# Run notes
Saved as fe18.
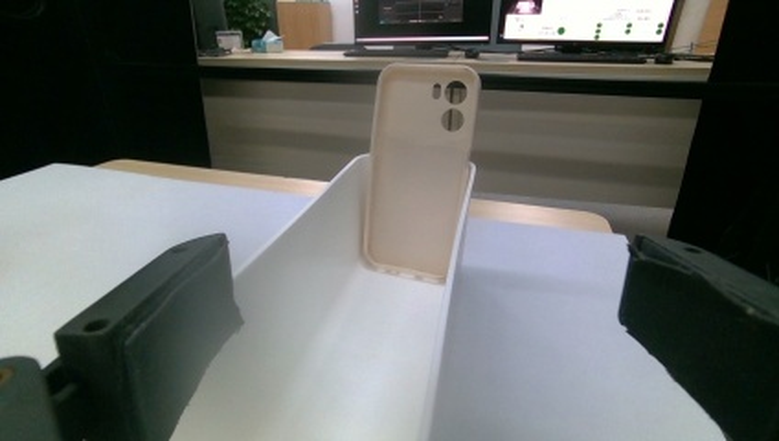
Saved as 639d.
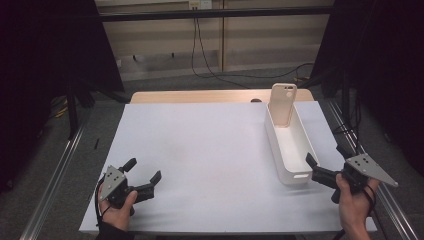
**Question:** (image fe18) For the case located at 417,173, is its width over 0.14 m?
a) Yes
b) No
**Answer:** b) No

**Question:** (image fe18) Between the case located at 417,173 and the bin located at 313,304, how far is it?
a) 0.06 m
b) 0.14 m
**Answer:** b) 0.14 m

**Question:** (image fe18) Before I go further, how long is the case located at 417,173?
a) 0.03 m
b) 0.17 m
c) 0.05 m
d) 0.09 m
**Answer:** b) 0.17 m

